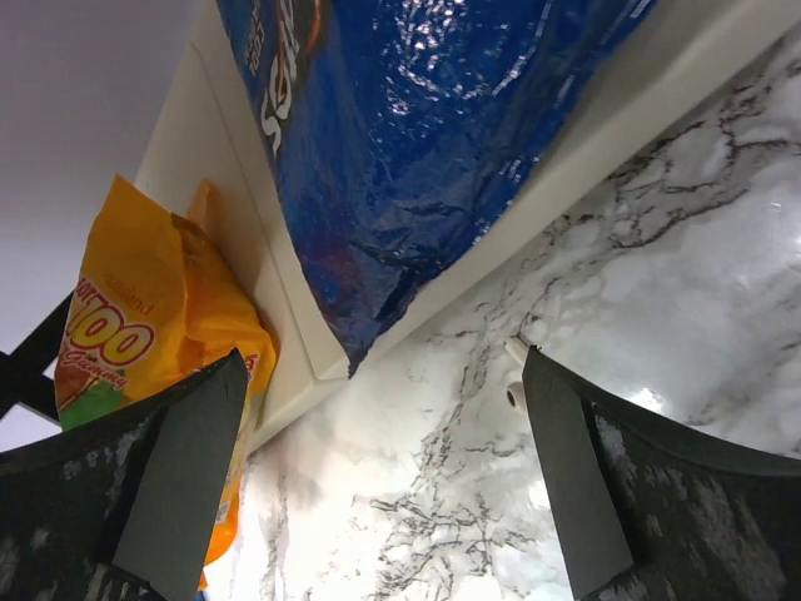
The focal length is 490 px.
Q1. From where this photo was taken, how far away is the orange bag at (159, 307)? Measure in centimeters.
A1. 26.1 centimetres

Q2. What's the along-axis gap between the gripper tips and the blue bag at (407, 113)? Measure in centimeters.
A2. 2.1 centimetres

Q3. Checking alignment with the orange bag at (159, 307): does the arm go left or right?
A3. left

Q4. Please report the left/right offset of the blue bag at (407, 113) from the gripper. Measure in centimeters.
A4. 0.7 centimetres right

